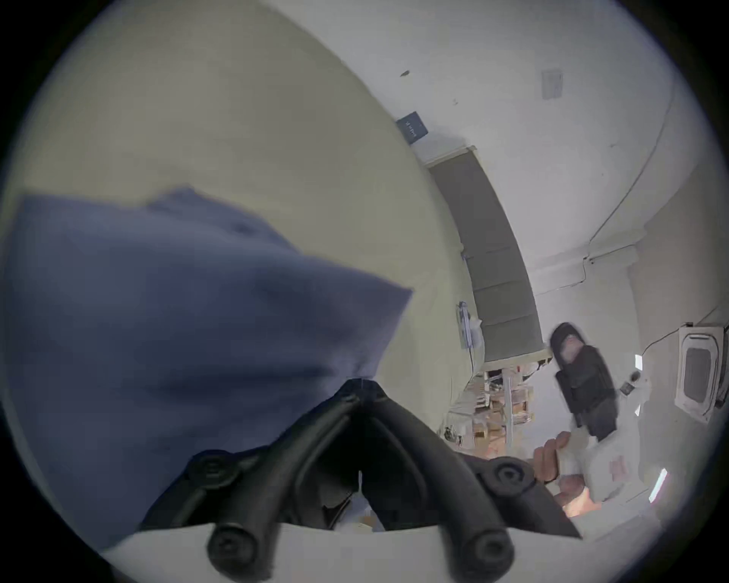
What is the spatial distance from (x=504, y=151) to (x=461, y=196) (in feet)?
2.15

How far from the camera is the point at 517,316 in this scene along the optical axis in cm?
76.8

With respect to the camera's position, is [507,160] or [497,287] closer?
[497,287]

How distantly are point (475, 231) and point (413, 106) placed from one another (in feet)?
2.31

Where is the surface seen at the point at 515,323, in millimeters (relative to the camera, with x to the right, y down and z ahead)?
(635, 132, 767)

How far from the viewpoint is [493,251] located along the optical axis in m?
0.86

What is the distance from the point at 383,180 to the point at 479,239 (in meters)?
0.70

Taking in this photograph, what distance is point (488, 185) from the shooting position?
912 millimetres

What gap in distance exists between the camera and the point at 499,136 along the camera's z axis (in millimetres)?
940

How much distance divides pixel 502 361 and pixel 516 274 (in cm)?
38.3

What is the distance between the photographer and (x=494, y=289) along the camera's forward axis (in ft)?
2.75

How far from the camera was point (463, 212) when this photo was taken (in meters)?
0.96

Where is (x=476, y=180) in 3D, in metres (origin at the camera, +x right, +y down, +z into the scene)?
(0.589, -0.595, 0.944)

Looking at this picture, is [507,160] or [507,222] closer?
[507,222]

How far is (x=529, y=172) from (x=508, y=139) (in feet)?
1.64

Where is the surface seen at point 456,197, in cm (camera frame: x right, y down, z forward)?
(47.1, -49.3, 98.6)

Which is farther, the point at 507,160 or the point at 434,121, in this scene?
the point at 507,160

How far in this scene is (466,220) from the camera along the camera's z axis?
944mm

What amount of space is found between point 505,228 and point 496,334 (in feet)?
1.62

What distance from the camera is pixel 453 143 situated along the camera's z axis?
102.9 centimetres

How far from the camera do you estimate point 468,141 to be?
1007 mm
